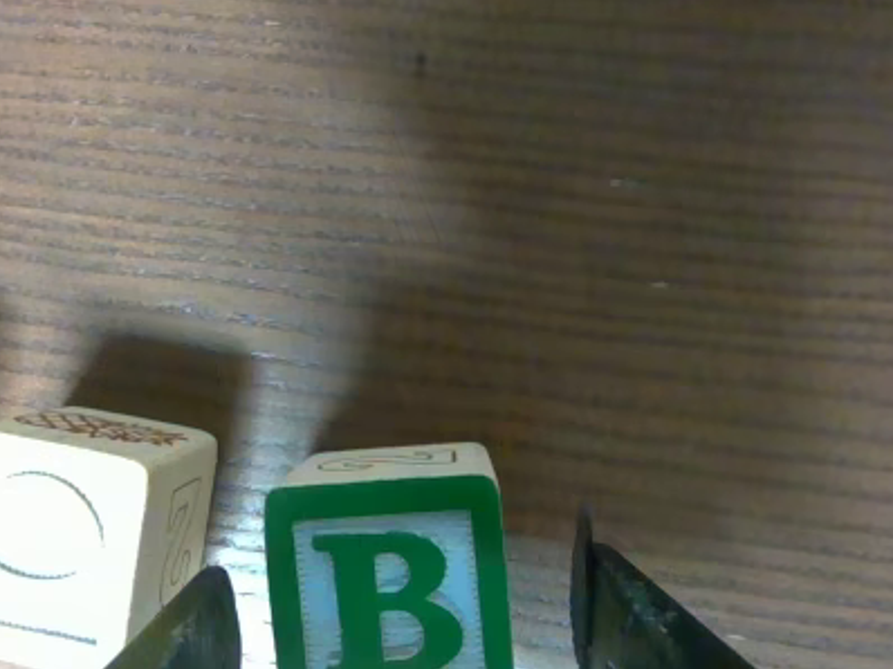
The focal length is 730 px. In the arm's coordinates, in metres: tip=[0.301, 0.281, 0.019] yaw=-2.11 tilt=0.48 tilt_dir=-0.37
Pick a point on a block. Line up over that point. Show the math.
Block: at (382, 515)
Where the gripper would land: (386, 623)
Gap right in the picture ≈ 0.000 m
Gap up in the picture ≈ 0.015 m
Picture right, in the arm's axes = (cos(yaw), sin(yaw)) = (cos(-2.11), sin(-2.11)) = (-0.513, -0.858)
Picture up, in the arm's axes = (-sin(yaw), cos(yaw)) = (0.858, -0.513)
Move = gap right × picture right + gap up × picture up = 0.000 × (-0.513, -0.858) + 0.015 × (0.858, -0.513) = (0.013, -0.008) m
New position = tip + move = (0.301, 0.281) + (0.013, -0.008) = (0.314, 0.273) m
Distance to move = √(0.013² + (-0.008)²) = 0.015 m
Lined up already (within 0.02 m)? 0.015 < 0.02, so yes
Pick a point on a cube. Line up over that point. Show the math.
Cube: at (63, 553)
Where the gripper would land: (386, 623)
Gap right in the picture ≈ -0.042 m
Gap up in the picture ≈ 0.008 m
Picture right, in the arm's axes = (cos(yaw), sin(yaw)) = (cos(-2.11), sin(-2.11)) = (-0.513, -0.858)
Picture up, in the arm's axes = (-sin(yaw), cos(yaw)) = (0.858, -0.513)
Move = gap right × picture right + gap up × picture up = -0.042 × (-0.513, -0.858) + 0.008 × (0.858, -0.513) = (0.028, 0.032) m
New position = tip + move = (0.301, 0.281) + (0.028, 0.032) = (0.329, 0.313) m
Distance to move = √(0.028² + 0.032²) = 0.043 m
Lined up already (within 0.02 m)? 0.043 ≥ 0.02, so no
